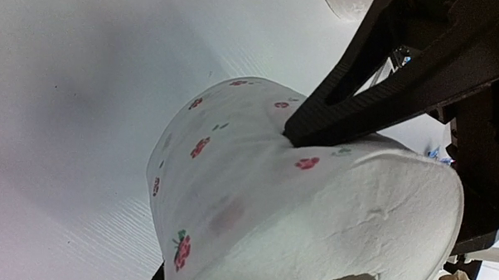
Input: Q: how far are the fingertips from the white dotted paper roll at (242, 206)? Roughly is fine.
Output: Roughly 5 centimetres.
